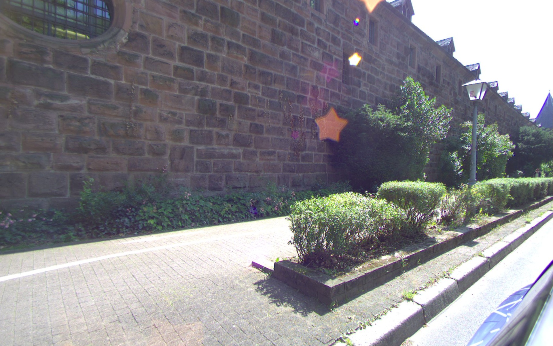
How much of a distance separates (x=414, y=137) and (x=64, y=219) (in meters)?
11.6

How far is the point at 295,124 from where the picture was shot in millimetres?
9936

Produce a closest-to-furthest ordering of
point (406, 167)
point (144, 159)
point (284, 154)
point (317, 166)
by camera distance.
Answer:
point (144, 159) → point (284, 154) → point (317, 166) → point (406, 167)

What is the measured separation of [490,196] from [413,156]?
4.70 meters

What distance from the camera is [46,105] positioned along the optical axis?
5484 mm

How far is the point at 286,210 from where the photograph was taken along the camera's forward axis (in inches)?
302

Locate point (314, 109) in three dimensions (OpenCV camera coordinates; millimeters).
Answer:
(1560, -2166, 10652)

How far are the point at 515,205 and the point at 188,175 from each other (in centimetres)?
1042

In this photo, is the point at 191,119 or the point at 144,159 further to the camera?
the point at 191,119

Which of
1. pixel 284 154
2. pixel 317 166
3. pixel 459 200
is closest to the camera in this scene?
pixel 459 200

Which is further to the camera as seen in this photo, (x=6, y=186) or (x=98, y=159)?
(x=98, y=159)

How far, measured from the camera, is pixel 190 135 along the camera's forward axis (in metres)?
7.47

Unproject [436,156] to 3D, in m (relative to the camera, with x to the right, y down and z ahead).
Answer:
(10.71, -0.80, 18.73)

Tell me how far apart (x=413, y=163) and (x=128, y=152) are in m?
11.0

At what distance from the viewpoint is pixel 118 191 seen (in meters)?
6.41

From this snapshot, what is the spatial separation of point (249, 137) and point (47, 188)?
5006 millimetres

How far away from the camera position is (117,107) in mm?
6312

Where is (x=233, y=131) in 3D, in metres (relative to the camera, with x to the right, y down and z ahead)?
(-1.15, -1.09, 8.36)

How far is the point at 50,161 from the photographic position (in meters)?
5.60

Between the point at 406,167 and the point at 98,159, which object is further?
the point at 406,167

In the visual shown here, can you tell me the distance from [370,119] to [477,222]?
5.41m

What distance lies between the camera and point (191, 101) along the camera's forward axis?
7.45m

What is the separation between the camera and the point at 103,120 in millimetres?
6188
